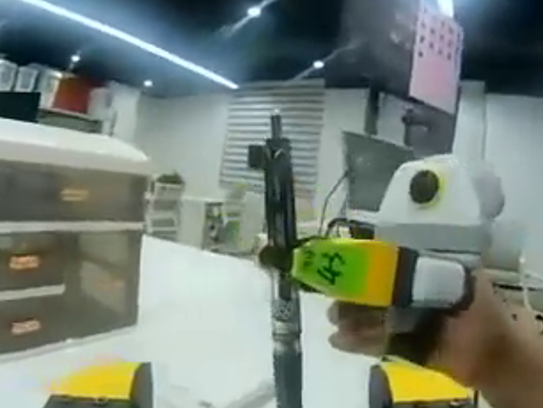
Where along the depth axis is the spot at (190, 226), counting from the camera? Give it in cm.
433 cm
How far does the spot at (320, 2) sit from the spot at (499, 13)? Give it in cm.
177 cm
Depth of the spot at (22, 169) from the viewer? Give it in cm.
30 cm
